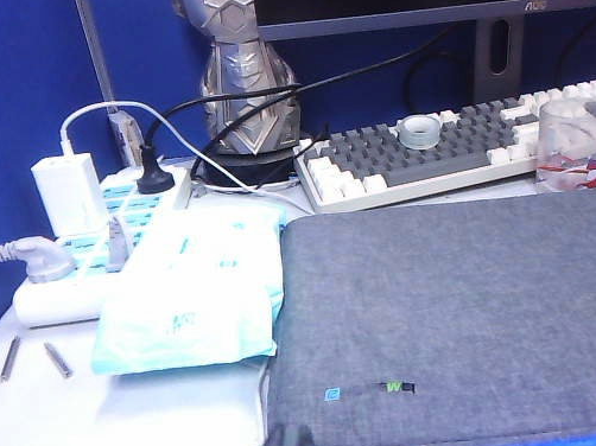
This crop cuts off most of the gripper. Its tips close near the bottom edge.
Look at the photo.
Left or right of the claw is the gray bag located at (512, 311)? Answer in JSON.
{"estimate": "right"}
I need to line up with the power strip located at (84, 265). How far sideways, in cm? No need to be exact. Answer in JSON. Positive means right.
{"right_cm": -21}
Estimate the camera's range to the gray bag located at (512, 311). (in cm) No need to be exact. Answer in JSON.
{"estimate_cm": 36}
